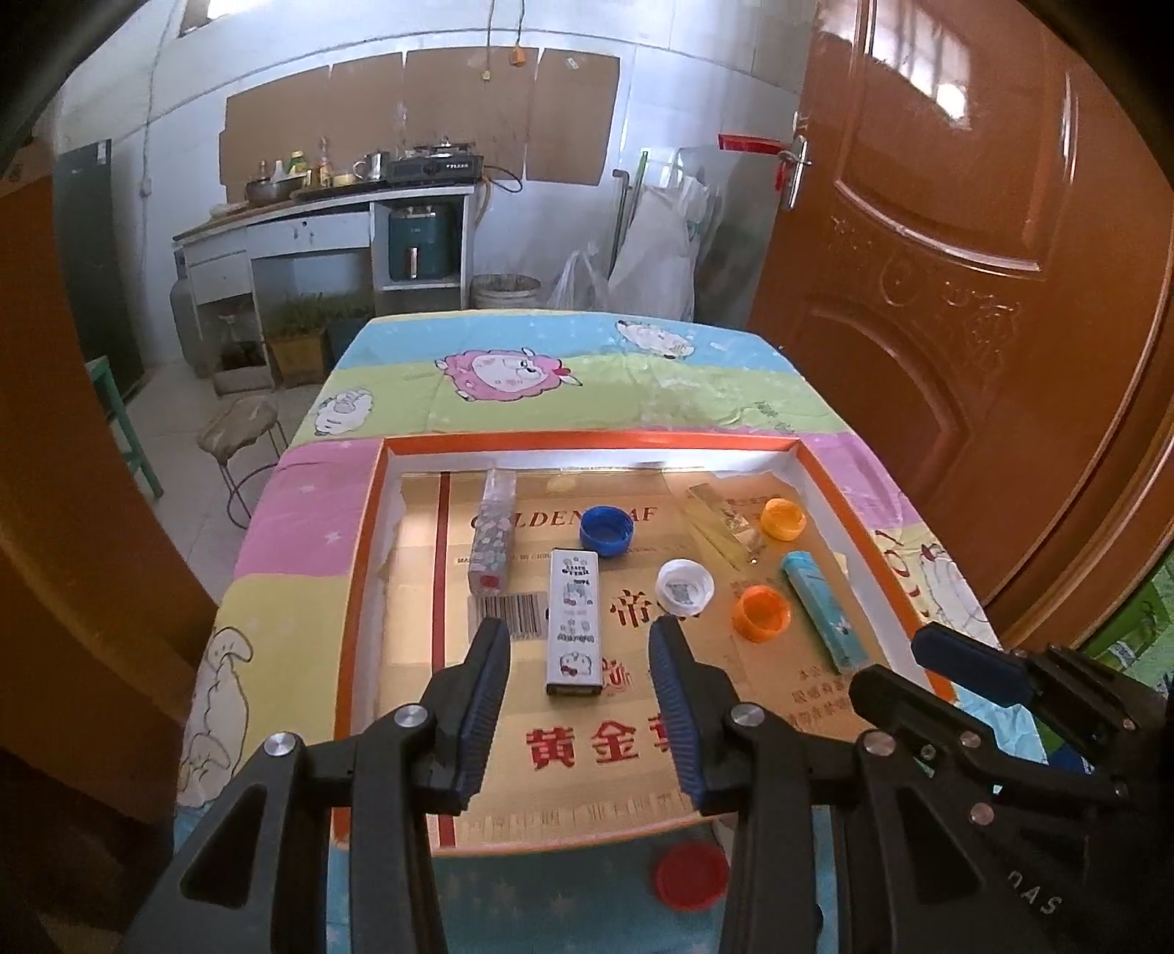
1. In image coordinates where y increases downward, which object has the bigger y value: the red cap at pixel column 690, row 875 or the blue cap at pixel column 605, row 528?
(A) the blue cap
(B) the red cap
(B)
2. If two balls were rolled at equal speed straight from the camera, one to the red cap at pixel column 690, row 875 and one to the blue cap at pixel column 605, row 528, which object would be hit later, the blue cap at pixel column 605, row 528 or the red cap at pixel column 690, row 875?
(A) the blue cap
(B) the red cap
(A)
